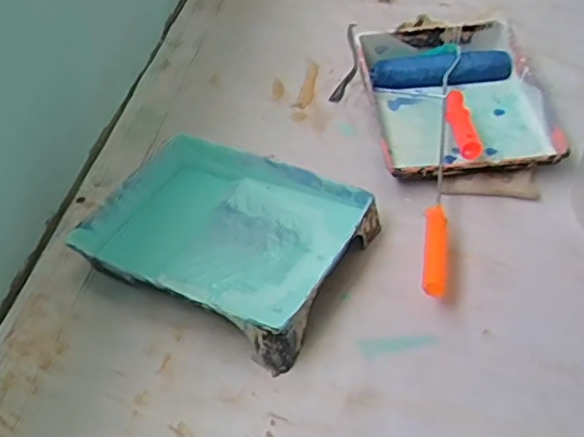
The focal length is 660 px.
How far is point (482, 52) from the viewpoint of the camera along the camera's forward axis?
1087 millimetres

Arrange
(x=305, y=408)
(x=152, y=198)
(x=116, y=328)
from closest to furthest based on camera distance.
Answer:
1. (x=305, y=408)
2. (x=116, y=328)
3. (x=152, y=198)

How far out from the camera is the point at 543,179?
3.087ft

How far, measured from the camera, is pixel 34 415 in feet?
2.461

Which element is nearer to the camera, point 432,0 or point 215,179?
point 215,179

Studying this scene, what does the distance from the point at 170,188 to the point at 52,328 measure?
0.262 metres

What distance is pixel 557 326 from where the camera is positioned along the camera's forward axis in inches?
30.94

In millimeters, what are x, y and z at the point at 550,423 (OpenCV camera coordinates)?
(273, 217, 702)

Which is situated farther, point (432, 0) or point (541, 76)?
point (432, 0)

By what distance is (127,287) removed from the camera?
877mm

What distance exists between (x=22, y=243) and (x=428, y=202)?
1.878ft

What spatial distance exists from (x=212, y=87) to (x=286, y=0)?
0.300 m

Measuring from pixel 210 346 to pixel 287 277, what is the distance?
0.129 m

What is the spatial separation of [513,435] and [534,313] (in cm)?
16.5

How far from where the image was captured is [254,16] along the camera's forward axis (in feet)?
4.291

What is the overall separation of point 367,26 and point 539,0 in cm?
35.9

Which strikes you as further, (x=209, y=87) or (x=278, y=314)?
(x=209, y=87)

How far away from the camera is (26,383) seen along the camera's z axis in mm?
777

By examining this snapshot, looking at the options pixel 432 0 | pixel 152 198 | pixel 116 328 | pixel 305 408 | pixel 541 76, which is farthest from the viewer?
pixel 432 0

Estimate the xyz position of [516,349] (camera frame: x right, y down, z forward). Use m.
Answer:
(0.258, 0.152, 0.765)

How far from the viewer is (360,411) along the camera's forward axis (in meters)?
0.732

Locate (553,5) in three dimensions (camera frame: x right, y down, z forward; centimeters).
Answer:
(51.1, -41.7, 131.5)

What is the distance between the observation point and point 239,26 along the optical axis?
1285 millimetres
